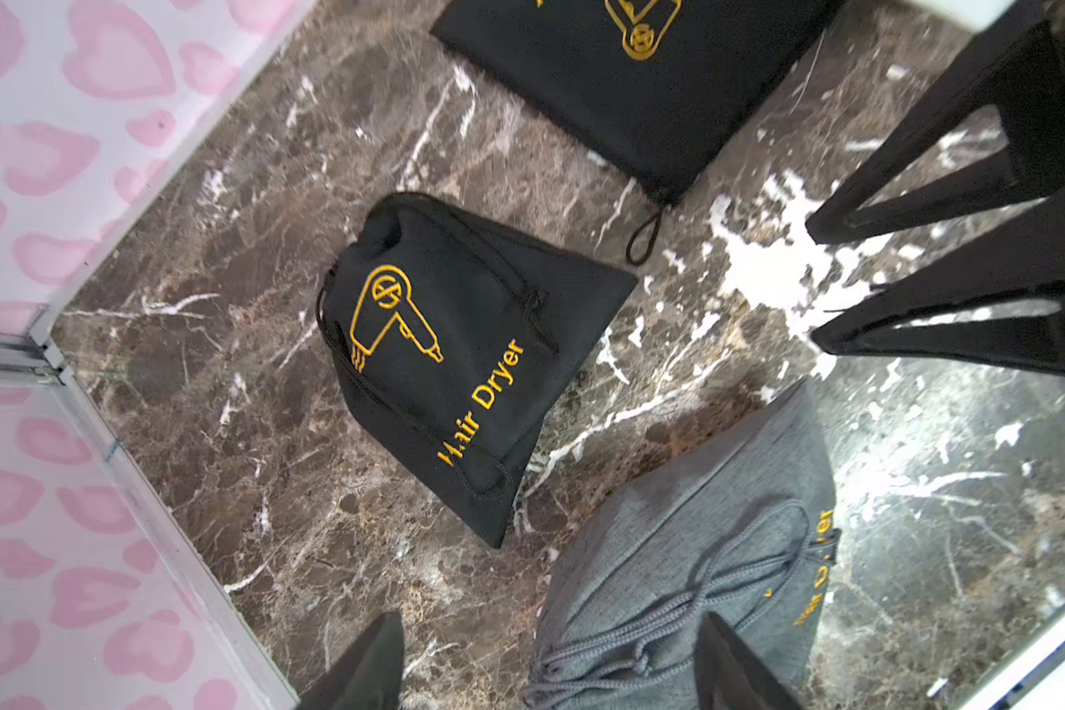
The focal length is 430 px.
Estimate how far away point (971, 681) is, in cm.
27.8
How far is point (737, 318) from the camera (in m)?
0.31
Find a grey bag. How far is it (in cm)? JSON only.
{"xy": [678, 577], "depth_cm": 20.9}
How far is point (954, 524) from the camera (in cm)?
28.4
